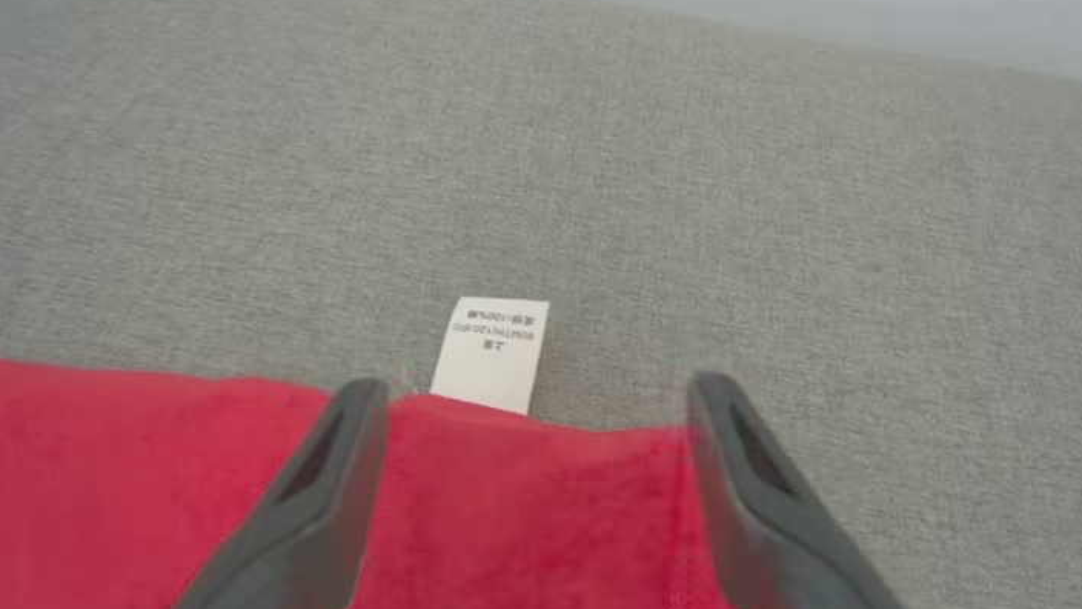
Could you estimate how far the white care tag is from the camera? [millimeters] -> 203 millimeters.
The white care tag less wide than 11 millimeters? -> No.
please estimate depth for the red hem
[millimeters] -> 173 millimeters.
